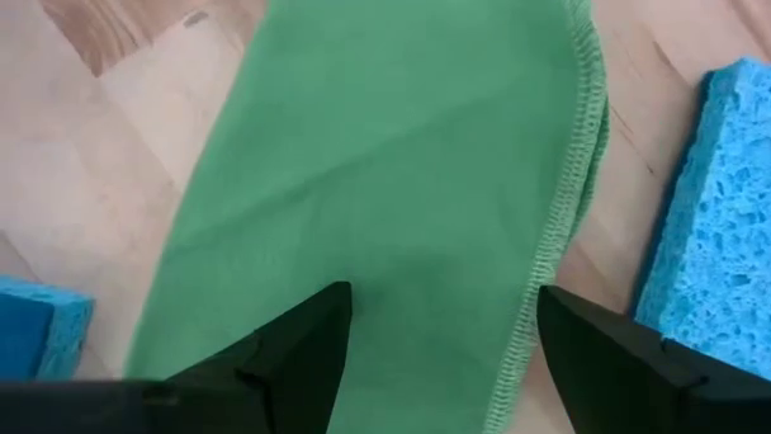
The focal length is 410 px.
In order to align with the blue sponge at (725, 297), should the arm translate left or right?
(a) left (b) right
(b)
